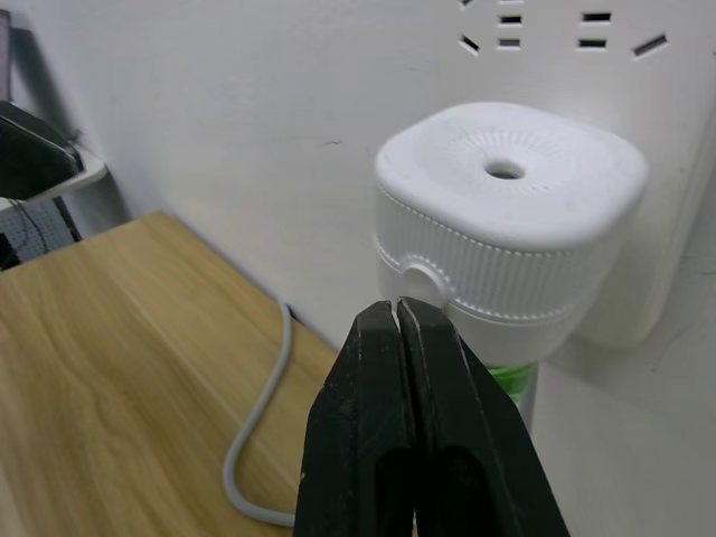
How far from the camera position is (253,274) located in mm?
508

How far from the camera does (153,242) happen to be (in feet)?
1.85

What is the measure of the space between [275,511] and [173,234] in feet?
1.31

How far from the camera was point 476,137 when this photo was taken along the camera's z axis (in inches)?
4.61

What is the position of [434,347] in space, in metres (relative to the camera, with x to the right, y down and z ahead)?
(0.013, 0.013, 0.073)

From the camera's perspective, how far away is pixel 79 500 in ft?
1.04

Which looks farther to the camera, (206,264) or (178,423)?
(206,264)

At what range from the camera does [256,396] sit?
0.39m

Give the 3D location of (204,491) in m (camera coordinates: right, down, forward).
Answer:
(-0.113, 0.166, 0.323)

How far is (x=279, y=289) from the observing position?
47.0cm

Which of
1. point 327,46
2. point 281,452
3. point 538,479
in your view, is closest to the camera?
point 538,479

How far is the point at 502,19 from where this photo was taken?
0.428ft

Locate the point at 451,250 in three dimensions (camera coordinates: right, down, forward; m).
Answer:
(0.022, -0.004, 0.099)

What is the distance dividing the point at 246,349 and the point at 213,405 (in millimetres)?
64

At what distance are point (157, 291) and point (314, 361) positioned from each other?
0.21 metres

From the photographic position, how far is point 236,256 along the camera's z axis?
1.716ft

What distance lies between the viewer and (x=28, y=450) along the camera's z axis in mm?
348

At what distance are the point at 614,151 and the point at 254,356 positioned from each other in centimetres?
36.9

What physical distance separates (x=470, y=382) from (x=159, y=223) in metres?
0.61

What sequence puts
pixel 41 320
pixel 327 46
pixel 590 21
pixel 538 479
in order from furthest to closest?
pixel 41 320, pixel 327 46, pixel 590 21, pixel 538 479

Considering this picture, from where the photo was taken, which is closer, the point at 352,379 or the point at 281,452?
the point at 352,379
